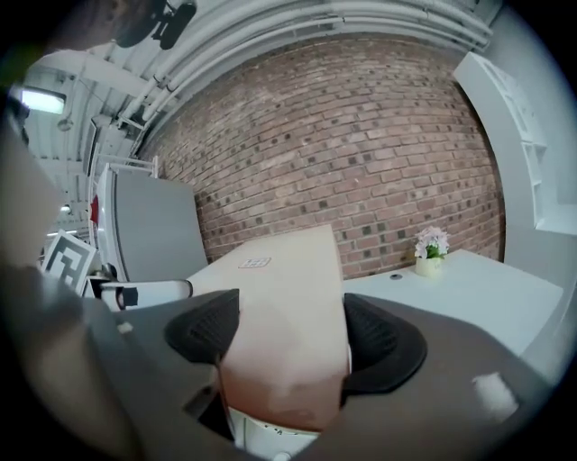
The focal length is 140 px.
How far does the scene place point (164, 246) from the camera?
1.758 ft

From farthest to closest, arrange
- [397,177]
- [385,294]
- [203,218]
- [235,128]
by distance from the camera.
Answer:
[203,218], [235,128], [397,177], [385,294]

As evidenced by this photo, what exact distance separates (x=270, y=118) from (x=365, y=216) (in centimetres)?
76.8

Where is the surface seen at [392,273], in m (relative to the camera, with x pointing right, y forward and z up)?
(0.493, 0.552, -0.219)

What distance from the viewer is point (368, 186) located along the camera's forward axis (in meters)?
0.59

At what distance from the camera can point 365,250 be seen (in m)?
0.62

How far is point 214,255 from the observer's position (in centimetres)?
86.0

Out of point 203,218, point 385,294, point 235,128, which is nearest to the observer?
point 385,294

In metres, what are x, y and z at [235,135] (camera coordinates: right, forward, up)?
(-0.350, 0.735, 0.592)

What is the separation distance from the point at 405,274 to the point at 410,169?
513 mm

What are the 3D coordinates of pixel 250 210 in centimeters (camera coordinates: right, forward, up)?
(-23.2, 75.6, 10.2)

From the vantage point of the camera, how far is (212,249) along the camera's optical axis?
2.821 ft

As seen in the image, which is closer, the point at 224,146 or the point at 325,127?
the point at 325,127

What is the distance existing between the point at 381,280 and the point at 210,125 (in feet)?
4.75

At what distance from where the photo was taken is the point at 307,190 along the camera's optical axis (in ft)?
2.18

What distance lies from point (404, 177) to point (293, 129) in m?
0.63

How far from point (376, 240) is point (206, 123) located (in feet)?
4.52

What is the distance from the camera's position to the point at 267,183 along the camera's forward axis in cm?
71.4

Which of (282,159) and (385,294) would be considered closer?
(385,294)

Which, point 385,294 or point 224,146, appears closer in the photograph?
point 385,294

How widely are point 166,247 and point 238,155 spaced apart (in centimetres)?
65.5

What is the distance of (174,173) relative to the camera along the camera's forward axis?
91.7cm

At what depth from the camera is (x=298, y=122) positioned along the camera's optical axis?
0.64 metres
